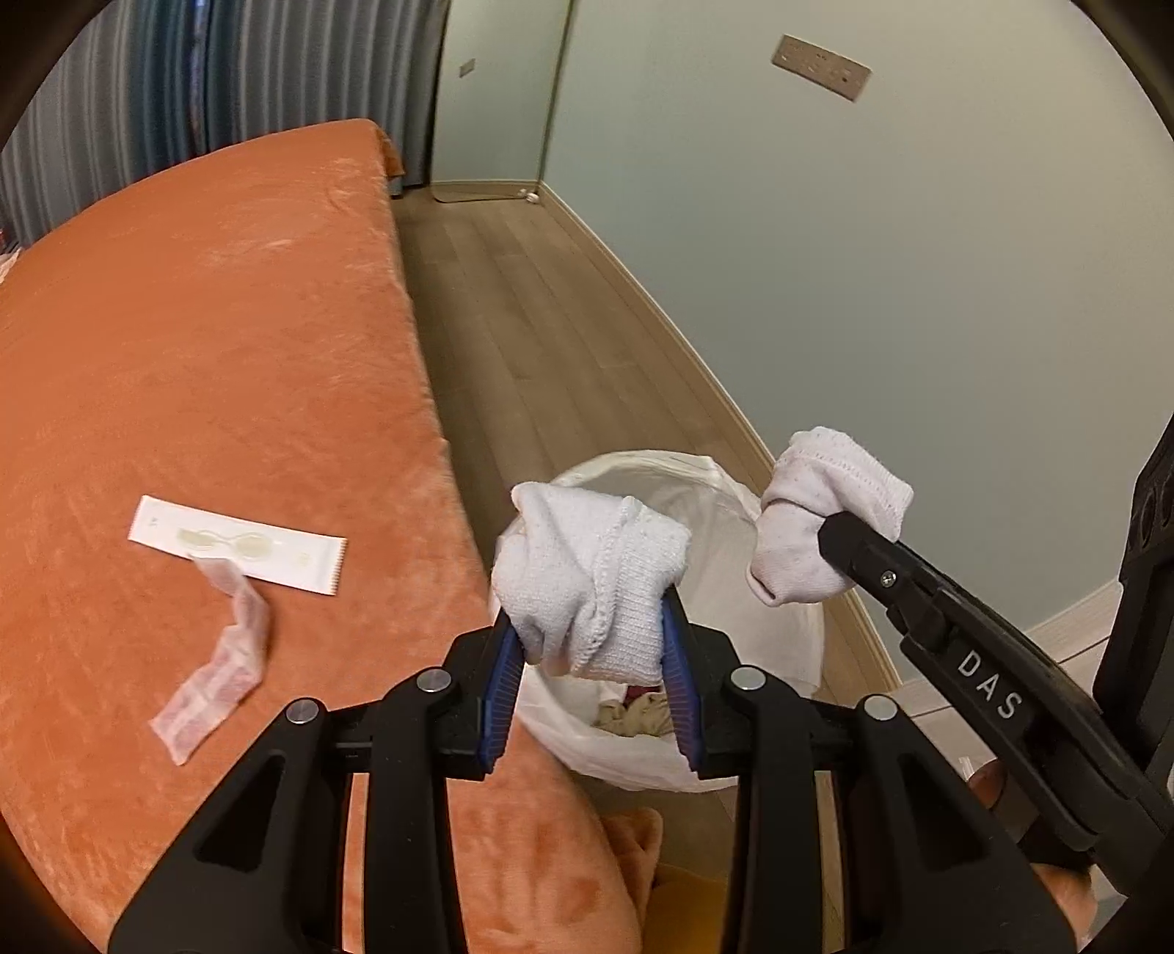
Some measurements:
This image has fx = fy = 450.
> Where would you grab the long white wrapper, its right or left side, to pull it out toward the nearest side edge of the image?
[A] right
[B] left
B
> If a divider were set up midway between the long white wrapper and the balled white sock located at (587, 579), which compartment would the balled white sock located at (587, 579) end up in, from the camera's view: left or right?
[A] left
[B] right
B
